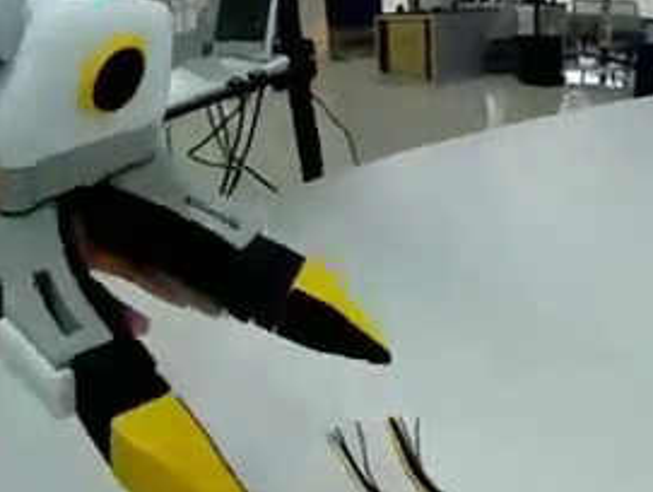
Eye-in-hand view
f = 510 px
(1) Please tell me the depth of point column 343, row 145 as seen from the camera. Measure in centimetres.
Solution: 297.7
(2) Could you estimate how far point column 316, row 227 is from the camera, in centimetres?
Solution: 51.1
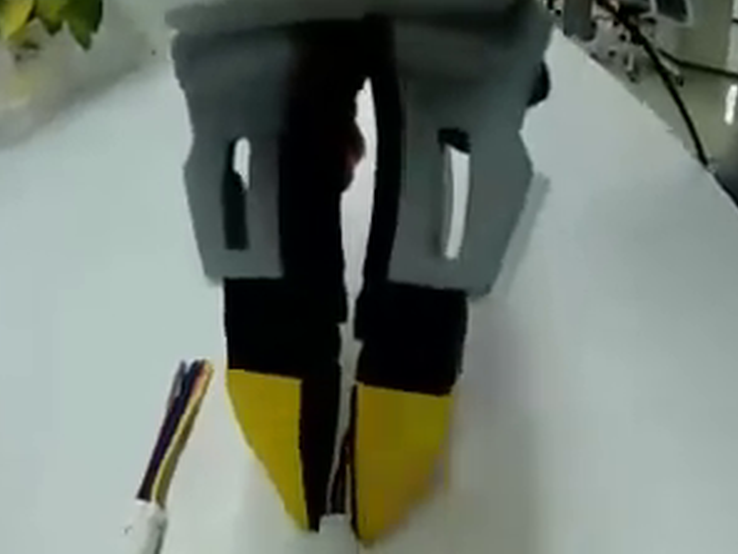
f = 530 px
(3) Please tell me the depth of point column 235, row 11 as seen from the camera. Measure in centimetres.
Solution: 9.5
(4) Could you estimate how far point column 275, row 465 is from the camera, in centimetres?
Solution: 12.3
